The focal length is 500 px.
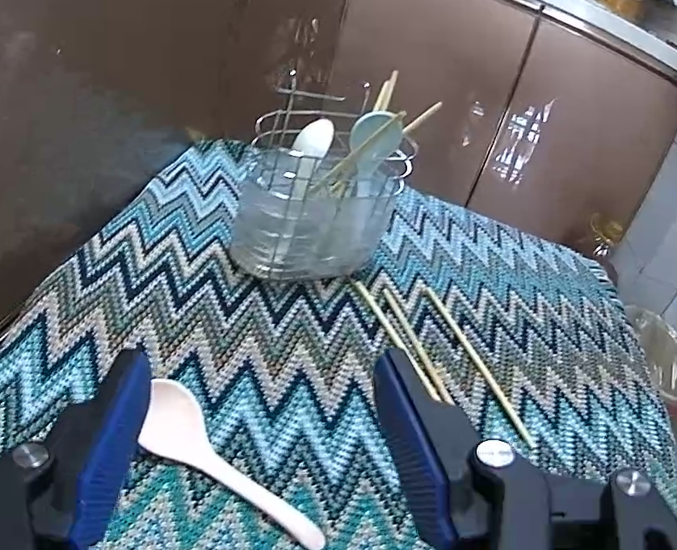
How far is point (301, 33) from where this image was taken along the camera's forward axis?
32.78 inches

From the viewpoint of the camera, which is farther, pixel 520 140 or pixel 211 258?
pixel 520 140

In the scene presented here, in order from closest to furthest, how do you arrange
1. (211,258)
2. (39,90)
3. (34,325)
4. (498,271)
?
(39,90)
(34,325)
(211,258)
(498,271)

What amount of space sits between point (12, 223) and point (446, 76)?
1.042m

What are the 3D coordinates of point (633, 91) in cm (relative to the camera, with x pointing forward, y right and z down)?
(99.5, 73.7, -41.4)

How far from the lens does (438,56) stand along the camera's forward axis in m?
1.091

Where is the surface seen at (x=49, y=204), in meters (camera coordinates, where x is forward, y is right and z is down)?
(0.357, -0.237, -0.055)

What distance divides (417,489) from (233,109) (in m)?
0.672

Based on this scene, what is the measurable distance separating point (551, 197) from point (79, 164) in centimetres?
114.8

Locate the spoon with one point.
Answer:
(222, 464)

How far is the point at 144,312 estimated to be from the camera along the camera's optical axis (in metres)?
0.367

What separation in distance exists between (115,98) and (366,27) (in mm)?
872

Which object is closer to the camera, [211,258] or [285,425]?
[285,425]

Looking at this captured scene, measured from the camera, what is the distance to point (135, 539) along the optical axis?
236 millimetres

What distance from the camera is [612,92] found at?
1.012 m

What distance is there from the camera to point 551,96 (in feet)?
3.499

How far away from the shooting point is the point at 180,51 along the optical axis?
457 mm

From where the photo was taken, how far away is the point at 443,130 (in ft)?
3.911
